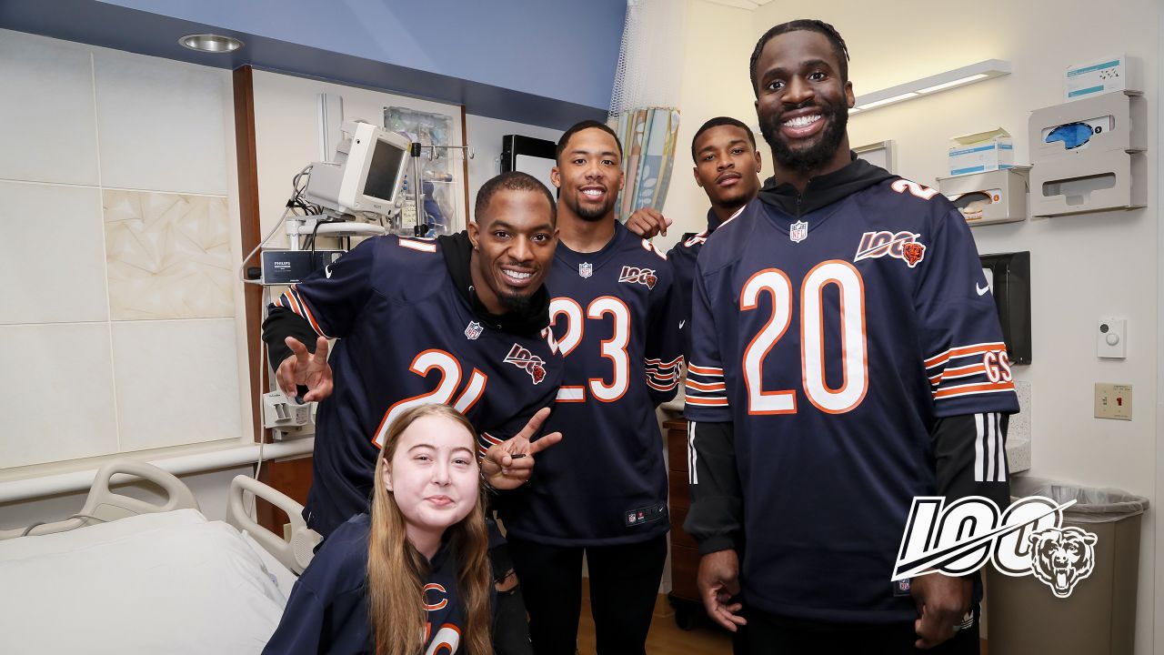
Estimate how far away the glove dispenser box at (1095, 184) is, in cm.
257.4
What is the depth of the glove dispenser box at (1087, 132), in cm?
254.1
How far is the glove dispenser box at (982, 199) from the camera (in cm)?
283.6
